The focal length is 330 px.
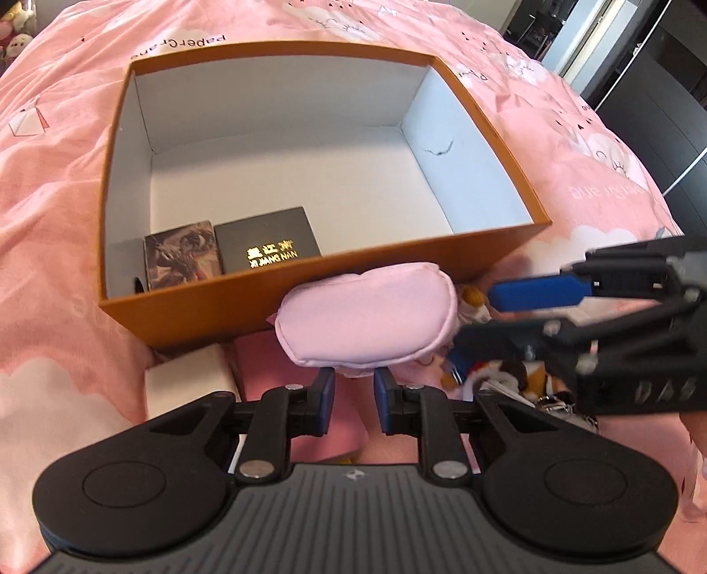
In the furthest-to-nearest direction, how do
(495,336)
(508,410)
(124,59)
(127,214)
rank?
1. (124,59)
2. (127,214)
3. (495,336)
4. (508,410)

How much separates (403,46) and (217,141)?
1.829 feet

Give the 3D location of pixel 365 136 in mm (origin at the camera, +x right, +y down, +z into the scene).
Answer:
(13, -185, 354)

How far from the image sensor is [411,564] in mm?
37

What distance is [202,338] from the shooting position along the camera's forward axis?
20.5 cm

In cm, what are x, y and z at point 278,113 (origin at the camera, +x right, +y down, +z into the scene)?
(-7.9, -18.9, 29.9)

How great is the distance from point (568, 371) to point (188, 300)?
16.3 cm

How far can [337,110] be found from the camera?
321 mm

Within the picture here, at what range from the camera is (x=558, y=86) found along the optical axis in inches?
26.27

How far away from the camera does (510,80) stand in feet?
2.107

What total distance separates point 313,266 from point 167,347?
12.7 centimetres

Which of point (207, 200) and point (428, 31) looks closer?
point (207, 200)

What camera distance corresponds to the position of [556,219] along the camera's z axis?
0.281 meters

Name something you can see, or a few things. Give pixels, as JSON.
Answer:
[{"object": "pink duvet cover", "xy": [66, 186]}, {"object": "doorway", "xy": [653, 79]}]

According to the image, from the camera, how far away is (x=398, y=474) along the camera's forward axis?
0.060 meters

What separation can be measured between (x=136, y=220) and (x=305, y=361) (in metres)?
0.178

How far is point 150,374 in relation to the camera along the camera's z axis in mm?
185

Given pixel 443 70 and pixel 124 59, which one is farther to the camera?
pixel 124 59
